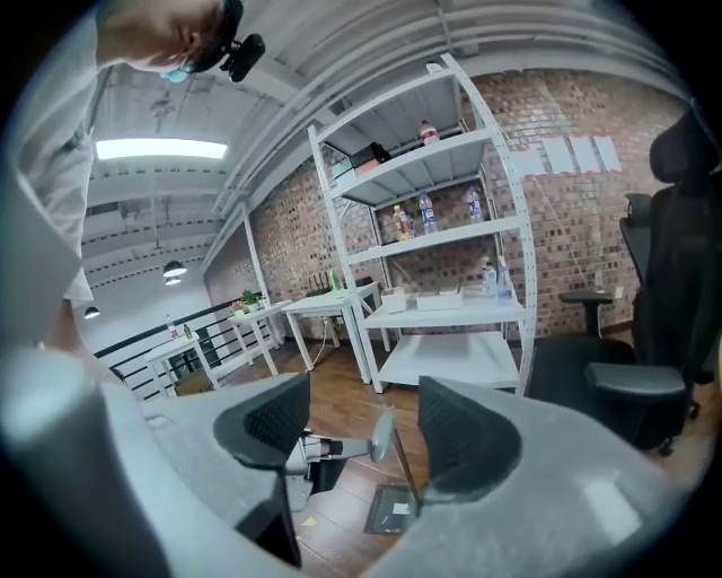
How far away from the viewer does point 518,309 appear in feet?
2.108

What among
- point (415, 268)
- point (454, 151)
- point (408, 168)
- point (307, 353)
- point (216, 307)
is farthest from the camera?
point (216, 307)

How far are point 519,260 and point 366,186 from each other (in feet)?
4.029

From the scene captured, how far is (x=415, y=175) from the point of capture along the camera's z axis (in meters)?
0.937

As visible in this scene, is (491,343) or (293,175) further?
(293,175)

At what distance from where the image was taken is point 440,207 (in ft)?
3.910

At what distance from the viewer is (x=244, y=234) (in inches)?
105.47

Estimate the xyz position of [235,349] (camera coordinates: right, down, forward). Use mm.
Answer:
(-2010, 940, 2224)

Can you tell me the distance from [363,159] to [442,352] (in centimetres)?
138.1

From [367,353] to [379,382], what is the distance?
9.65 inches

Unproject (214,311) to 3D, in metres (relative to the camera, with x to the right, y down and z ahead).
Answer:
(-2.132, 0.311, 1.984)

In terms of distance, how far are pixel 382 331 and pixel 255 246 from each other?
2498 mm

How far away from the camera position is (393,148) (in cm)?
116.8

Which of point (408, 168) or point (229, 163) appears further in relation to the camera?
point (229, 163)

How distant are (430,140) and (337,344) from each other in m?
2.182

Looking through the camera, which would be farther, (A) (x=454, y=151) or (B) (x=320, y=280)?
(B) (x=320, y=280)

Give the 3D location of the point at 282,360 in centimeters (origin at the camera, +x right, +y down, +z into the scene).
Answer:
(-108.0, 95.0, 205.4)

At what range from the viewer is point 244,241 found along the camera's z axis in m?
2.728

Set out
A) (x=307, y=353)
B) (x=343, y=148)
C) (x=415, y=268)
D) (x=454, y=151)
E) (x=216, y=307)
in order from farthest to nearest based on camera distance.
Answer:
1. (x=216, y=307)
2. (x=307, y=353)
3. (x=415, y=268)
4. (x=343, y=148)
5. (x=454, y=151)

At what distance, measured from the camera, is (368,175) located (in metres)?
0.792

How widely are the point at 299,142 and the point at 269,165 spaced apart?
23.04 inches

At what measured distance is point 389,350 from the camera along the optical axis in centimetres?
171.3

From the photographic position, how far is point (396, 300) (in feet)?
3.347
